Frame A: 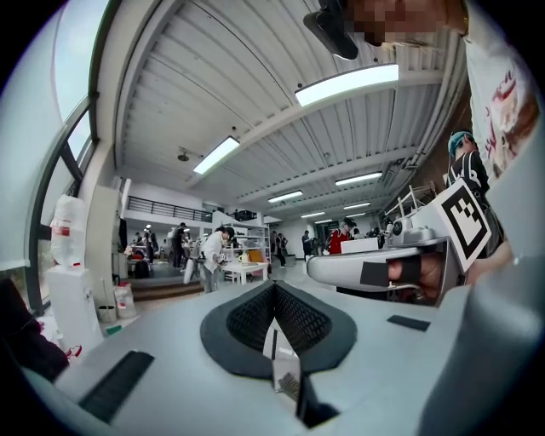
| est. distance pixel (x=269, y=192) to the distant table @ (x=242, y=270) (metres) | 2.9 |
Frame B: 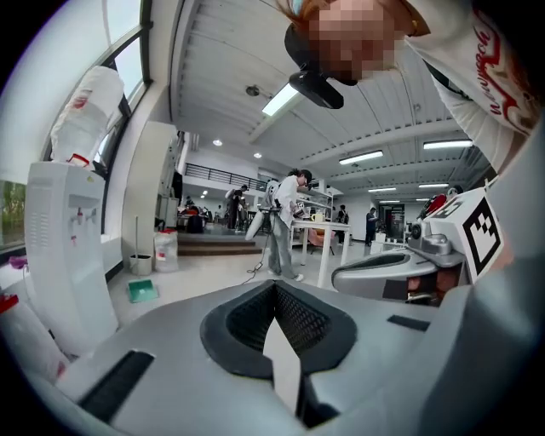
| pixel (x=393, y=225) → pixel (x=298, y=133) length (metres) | 6.1 |
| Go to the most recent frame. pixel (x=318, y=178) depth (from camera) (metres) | 5.2 |
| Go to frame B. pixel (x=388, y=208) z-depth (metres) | 5.0 |
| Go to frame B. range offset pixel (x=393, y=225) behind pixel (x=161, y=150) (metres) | 3.7 |
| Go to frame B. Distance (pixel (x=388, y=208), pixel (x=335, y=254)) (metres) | 4.5 |
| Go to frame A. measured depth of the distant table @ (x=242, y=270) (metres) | 1.8 |
